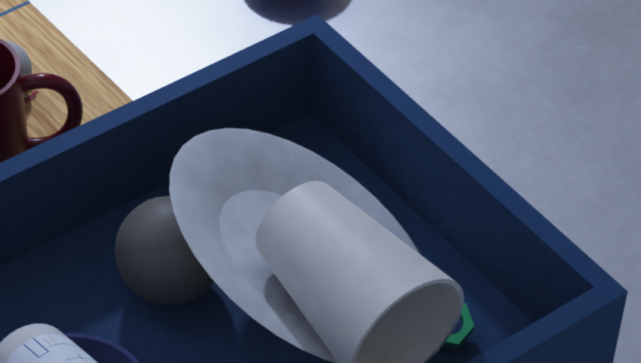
> The mug seen at 15,106 closer than 1.8m to the lens?
yes
> Find the real distance, not the image one, between the cup seen at 357,279 and the ball seen at 158,255.
The distance is about 0.14m.
> Which one is farther, camera-wise: the cup seen at 357,279 or the spot at 401,211?
I think the spot at 401,211.
> I need the actual distance from the mug seen at 15,106 to the spot at 462,205, not the on-screen one.
That's roughly 0.29m.
> Range to the ball seen at 158,255?
Roughly 1.20m from the viewpoint.
